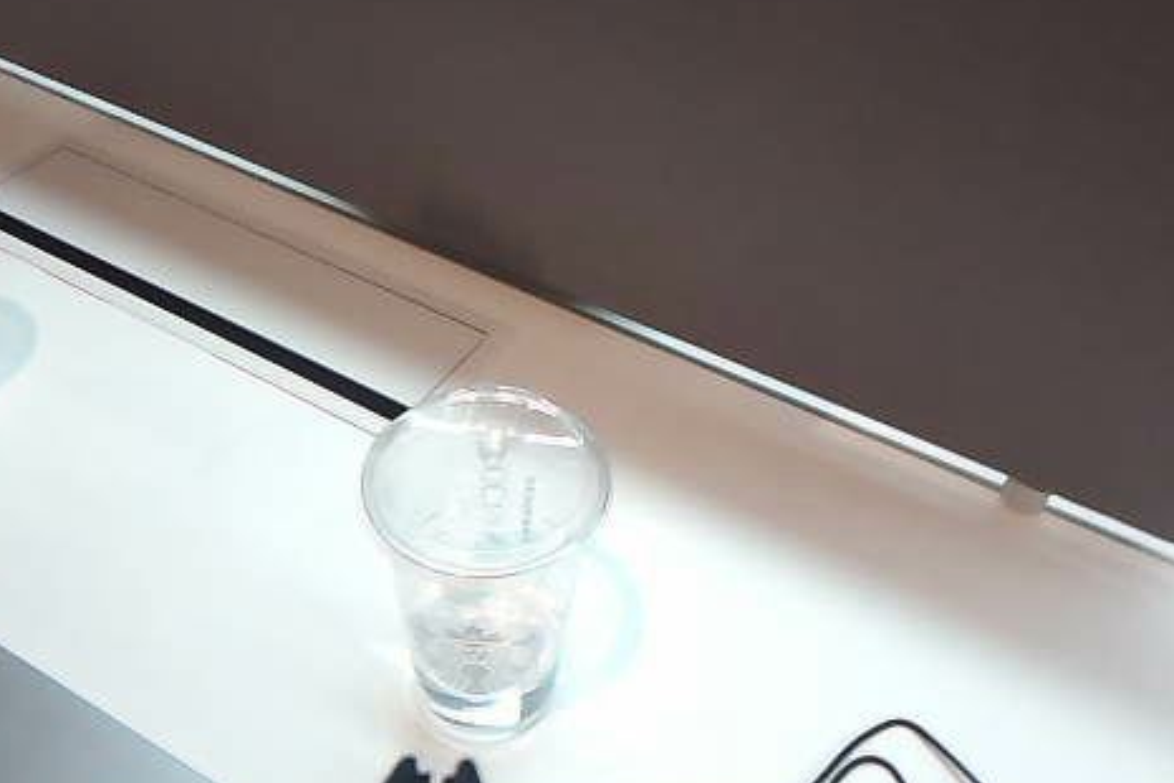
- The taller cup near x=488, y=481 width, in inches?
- About 3.1 in.
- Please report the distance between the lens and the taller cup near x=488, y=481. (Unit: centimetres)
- About 44.0 cm.
